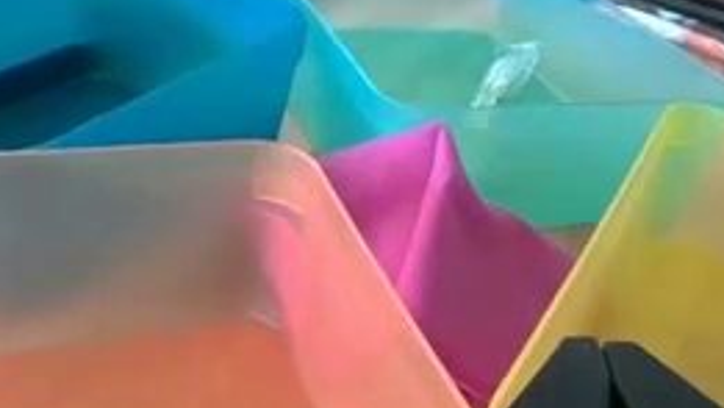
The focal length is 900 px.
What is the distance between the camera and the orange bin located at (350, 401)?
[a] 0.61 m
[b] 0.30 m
[b]
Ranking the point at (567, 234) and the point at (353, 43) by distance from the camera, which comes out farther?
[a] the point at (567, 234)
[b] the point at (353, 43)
[b]
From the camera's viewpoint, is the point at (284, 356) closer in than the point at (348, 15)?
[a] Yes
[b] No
[a]
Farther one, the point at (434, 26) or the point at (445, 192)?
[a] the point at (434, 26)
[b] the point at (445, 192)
[a]
